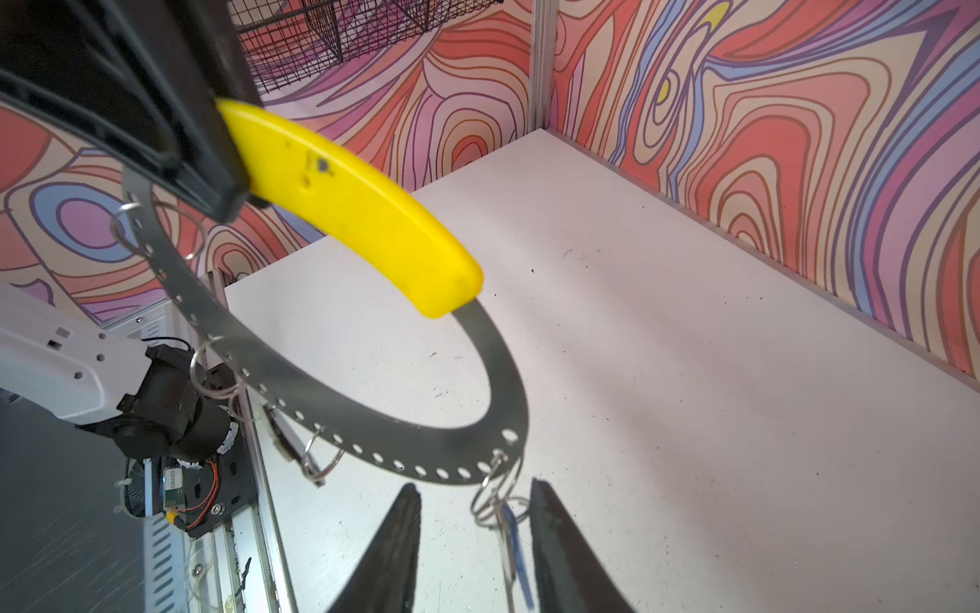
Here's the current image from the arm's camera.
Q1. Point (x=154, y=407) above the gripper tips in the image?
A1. Yes.

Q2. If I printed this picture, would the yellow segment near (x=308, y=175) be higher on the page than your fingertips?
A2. Yes.

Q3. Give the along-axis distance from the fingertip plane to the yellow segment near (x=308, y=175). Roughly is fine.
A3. That'd be 1 centimetre.

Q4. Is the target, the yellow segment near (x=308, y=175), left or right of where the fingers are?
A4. Hmm, left.

